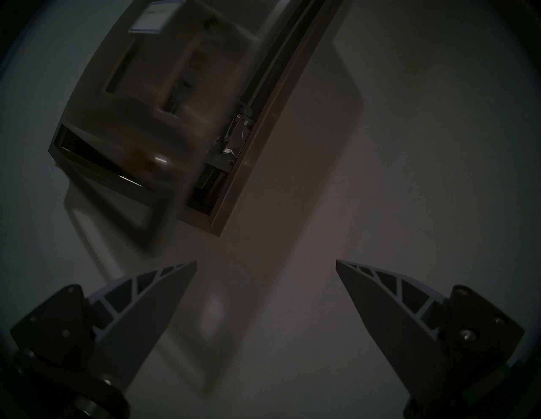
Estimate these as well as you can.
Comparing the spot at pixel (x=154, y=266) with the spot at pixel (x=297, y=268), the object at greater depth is the spot at pixel (x=297, y=268).
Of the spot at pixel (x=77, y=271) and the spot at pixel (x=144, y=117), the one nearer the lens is the spot at pixel (x=144, y=117).
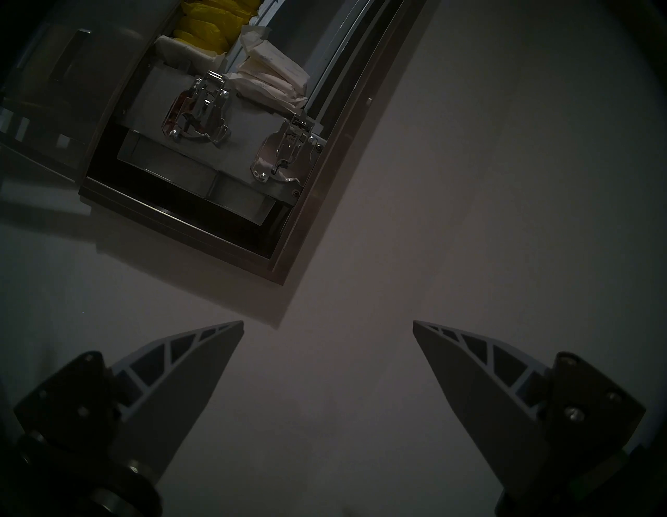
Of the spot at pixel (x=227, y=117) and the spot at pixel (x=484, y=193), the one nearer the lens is the spot at pixel (x=227, y=117).
